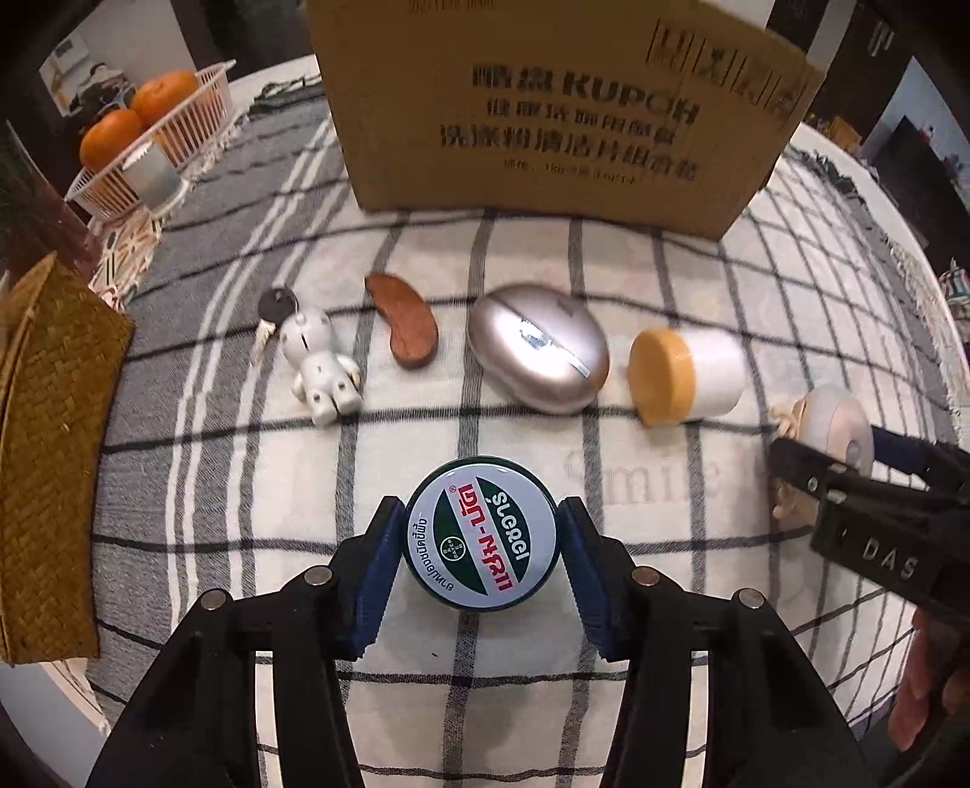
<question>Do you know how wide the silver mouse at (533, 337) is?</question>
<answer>about 6.0 cm</answer>
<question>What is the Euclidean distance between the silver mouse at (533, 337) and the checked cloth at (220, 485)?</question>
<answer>about 16.0 cm</answer>
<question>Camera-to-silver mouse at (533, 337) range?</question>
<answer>about 13.8 cm</answer>
